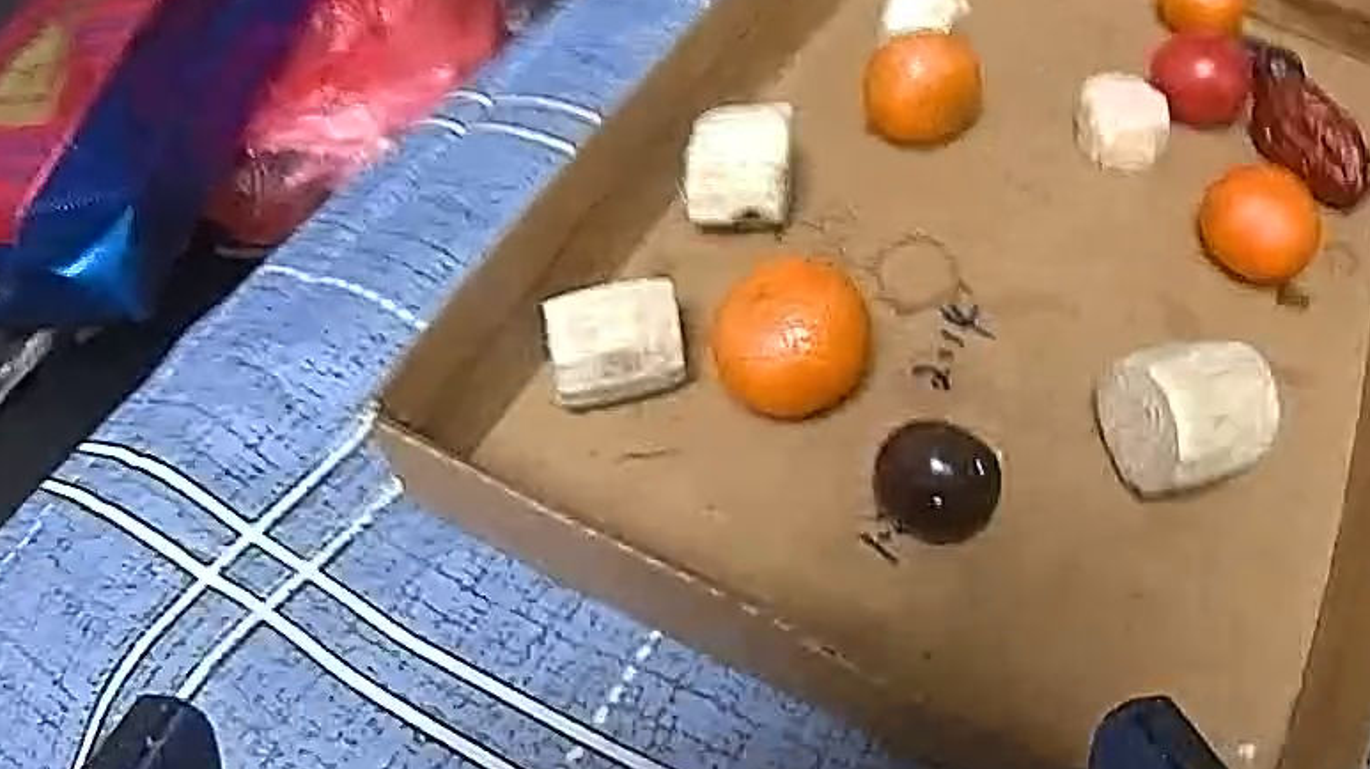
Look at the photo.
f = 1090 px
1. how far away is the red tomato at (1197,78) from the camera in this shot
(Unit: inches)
The distance from the camera to the red tomato at (1197,78) is 11.2 inches.
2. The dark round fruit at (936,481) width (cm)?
To fit around the dark round fruit at (936,481), the fingers should spread 2.8 centimeters.
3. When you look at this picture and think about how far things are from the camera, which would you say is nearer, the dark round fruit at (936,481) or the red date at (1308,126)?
Comparing the dark round fruit at (936,481) with the red date at (1308,126), the nearer to the camera is the dark round fruit.
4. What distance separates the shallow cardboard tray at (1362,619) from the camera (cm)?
The shallow cardboard tray at (1362,619) is at a depth of 18.3 centimeters.
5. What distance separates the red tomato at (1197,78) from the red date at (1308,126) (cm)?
The segment joining the red tomato at (1197,78) and the red date at (1308,126) has a length of 3.7 centimeters.
